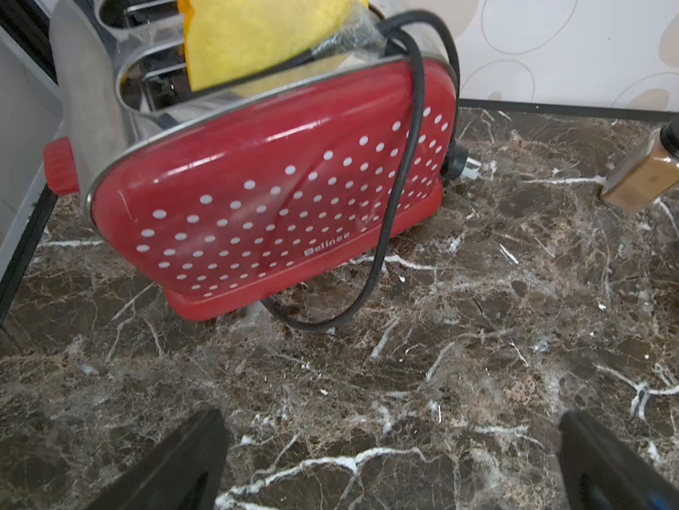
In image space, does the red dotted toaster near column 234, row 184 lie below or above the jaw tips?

above

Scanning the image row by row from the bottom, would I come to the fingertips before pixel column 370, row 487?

no

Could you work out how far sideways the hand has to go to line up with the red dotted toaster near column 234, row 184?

0.085 metres left

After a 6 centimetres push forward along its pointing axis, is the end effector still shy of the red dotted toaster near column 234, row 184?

yes

